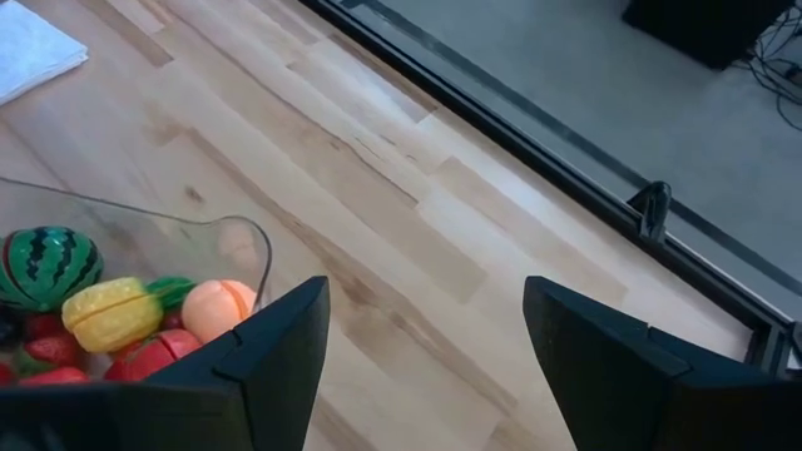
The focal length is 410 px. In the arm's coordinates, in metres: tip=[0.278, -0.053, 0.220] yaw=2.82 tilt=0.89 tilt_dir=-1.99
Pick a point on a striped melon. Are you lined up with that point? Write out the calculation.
Striped melon: at (46, 261)
Spot straight below the gripper: (378, 402)
Offset right in the picture ≈ -0.226 m
Offset up in the picture ≈ 0.074 m
Picture right, in the arm's axes = (cos(yaw), sin(yaw)) = (cos(2.82), sin(2.82)) = (-0.949, 0.316)
Picture up, in the arm's axes = (-sin(yaw), cos(yaw)) = (-0.316, -0.949)
Move = offset right × picture right + offset up × picture up = -0.226 × (-0.949, 0.316) + 0.074 × (-0.316, -0.949) = (0.191, -0.142) m
Target = tip + move = (0.278, -0.053) + (0.191, -0.142) = (0.469, -0.195) m
Distance to move = √(0.191² + (-0.142)²) = 0.238 m
Lined up (within 0.02 m)? 0.238 ≥ 0.02, so no
